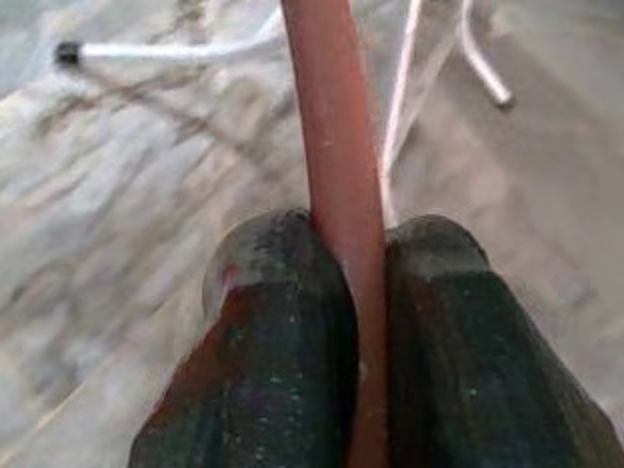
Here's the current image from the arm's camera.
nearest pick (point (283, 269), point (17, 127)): Point (283, 269).
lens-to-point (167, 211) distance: 98 cm.
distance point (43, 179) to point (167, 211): 15 cm.
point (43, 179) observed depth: 92 cm.
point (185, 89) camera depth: 108 cm.
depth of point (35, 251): 88 cm.
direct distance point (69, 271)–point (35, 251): 4 cm.
